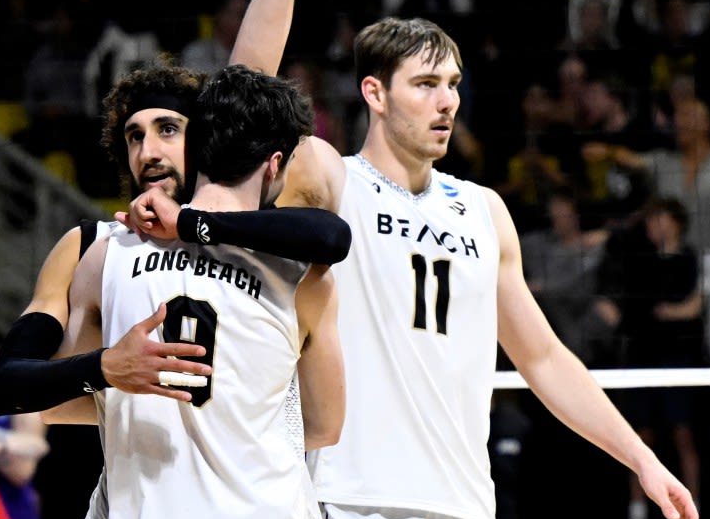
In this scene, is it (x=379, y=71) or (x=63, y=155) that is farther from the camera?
(x=63, y=155)

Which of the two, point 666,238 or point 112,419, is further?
point 666,238

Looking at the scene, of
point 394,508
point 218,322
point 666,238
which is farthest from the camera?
point 666,238

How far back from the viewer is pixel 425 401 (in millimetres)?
8418

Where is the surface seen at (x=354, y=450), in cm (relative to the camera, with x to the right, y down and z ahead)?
(0, 55, 837)

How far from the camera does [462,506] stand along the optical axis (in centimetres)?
836

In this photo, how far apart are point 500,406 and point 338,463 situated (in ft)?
24.4

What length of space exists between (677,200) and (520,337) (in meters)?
6.71

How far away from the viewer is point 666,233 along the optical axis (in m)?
15.5

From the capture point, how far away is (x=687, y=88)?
1621cm

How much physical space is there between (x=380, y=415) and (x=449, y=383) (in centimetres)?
23

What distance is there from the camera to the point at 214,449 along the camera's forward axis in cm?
638

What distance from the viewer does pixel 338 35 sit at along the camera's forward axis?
1729cm

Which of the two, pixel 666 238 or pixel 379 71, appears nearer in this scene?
pixel 379 71

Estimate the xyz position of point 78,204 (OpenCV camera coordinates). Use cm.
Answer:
(-163, -32, 1722)

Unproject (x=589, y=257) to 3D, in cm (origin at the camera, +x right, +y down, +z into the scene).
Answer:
(125, -1, 1560)

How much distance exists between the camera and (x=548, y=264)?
15.7m

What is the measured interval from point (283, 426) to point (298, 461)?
10cm

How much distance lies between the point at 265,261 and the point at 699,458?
9798mm

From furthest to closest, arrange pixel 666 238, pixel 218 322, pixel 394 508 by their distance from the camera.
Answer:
pixel 666 238
pixel 394 508
pixel 218 322

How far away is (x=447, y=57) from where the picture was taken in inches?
354

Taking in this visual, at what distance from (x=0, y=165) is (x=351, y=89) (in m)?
2.34

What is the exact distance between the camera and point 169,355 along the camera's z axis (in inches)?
241
